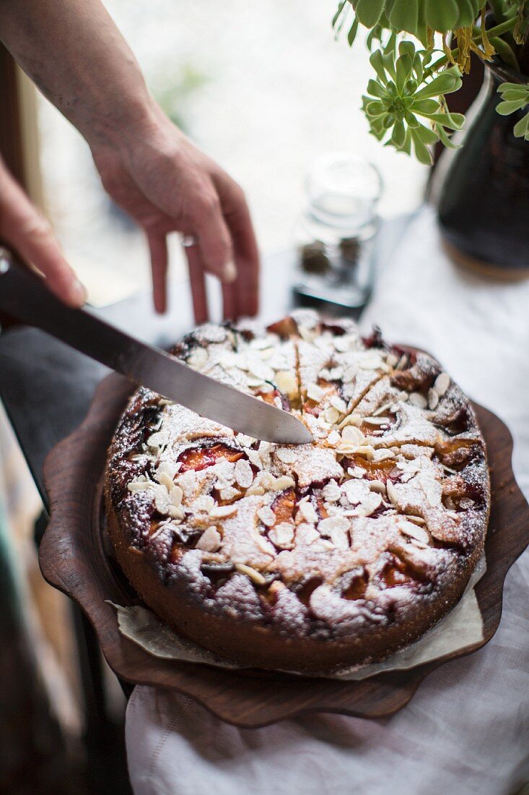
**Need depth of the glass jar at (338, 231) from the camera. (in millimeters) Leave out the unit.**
864

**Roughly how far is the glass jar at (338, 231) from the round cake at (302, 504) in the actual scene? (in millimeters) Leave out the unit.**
305

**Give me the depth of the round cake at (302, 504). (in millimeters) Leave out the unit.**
638

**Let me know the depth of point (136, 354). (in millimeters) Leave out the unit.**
640

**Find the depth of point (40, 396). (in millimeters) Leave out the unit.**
778

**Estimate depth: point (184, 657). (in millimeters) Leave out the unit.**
620

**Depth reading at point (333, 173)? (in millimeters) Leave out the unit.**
876

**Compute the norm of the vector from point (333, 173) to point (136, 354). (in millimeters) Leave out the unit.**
316

